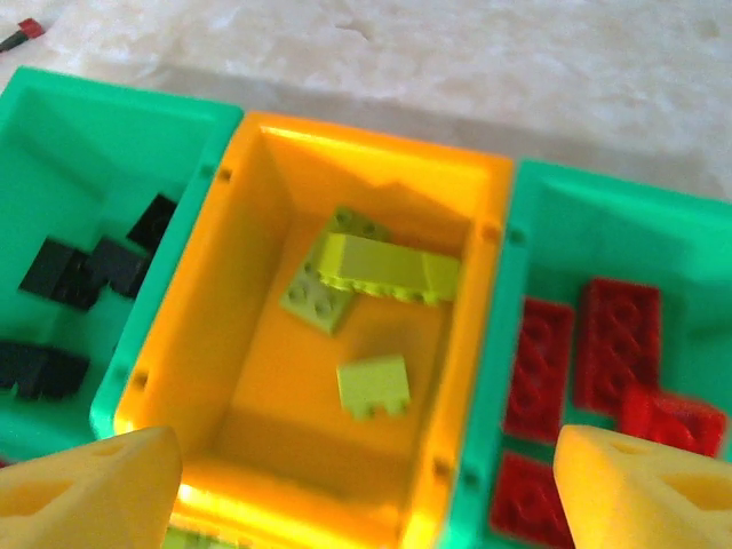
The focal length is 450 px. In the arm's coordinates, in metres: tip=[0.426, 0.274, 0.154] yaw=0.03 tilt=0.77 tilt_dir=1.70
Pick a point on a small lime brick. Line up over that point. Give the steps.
Small lime brick: pixel (374, 387)
Going straight down, the gripper lands at: (395, 436)
Gap right in the picture ≈ -0.007 m
Gap up in the picture ≈ 0.022 m
Picture right, in the arm's axes = (cos(yaw), sin(yaw)) = (cos(0.03), sin(0.03)) = (1.000, 0.030)
Picture up, in the arm's axes = (-sin(yaw), cos(yaw)) = (-0.030, 1.000)
Move = gap right × picture right + gap up × picture up = -0.007 × (1.000, 0.030) + 0.022 × (-0.030, 1.000) = (-0.008, 0.022) m
Target = tip + move = (0.426, 0.274) + (-0.008, 0.022) = (0.418, 0.296) m
Length of the move = √((-0.008)² + 0.022²) = 0.023 m
Lined up before moving (within 0.02 m)? 0.023 ≥ 0.02, so no
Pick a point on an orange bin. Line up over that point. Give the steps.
Orange bin: pixel (257, 343)
Going straight down, the gripper lands at: (395, 436)
Gap right in the picture ≈ -0.073 m
Gap up in the picture ≈ 0.048 m
Picture right, in the arm's axes = (cos(yaw), sin(yaw)) = (cos(0.03), sin(0.03)) = (1.000, 0.030)
Picture up, in the arm's axes = (-sin(yaw), cos(yaw)) = (-0.030, 1.000)
Move = gap right × picture right + gap up × picture up = -0.073 × (1.000, 0.030) + 0.048 × (-0.030, 1.000) = (-0.074, 0.046) m
Target = tip + move = (0.426, 0.274) + (-0.074, 0.046) = (0.352, 0.320) m
Length of the move = √((-0.074)² + 0.046²) = 0.087 m
Lined up before moving (within 0.02 m)? 0.087 ≥ 0.02, so no
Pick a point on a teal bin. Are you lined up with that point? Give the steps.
Teal bin: pixel (686, 246)
Going straight down, the gripper lands at: (395, 436)
Gap right in the picture ≈ 0.129 m
Gap up in the picture ≈ 0.076 m
Picture right, in the arm's axes = (cos(yaw), sin(yaw)) = (cos(0.03), sin(0.03)) = (1.000, 0.030)
Picture up, in the arm's axes = (-sin(yaw), cos(yaw)) = (-0.030, 1.000)
Move = gap right × picture right + gap up × picture up = 0.129 × (1.000, 0.030) + 0.076 × (-0.030, 1.000) = (0.127, 0.080) m
Target = tip + move = (0.426, 0.274) + (0.127, 0.080) = (0.553, 0.354) m
Length of the move = √(0.127² + 0.080²) = 0.150 m
Lined up (within 0.02 m)? 0.150 ≥ 0.02, so no
